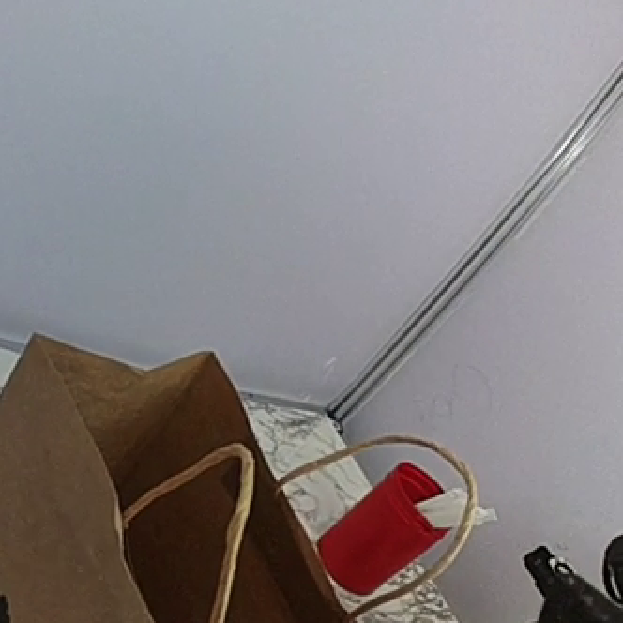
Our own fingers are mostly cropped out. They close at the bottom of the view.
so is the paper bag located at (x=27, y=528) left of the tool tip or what Yes
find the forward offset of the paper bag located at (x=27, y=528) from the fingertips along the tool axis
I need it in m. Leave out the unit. 0.129
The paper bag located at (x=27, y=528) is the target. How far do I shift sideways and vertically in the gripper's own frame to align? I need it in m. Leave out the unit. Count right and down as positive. (-0.110, 0.119)
